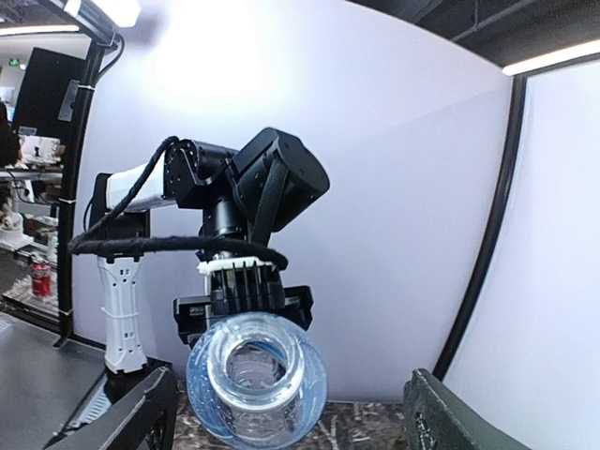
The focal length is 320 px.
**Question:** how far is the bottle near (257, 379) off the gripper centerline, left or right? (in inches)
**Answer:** Left 0.6 inches.

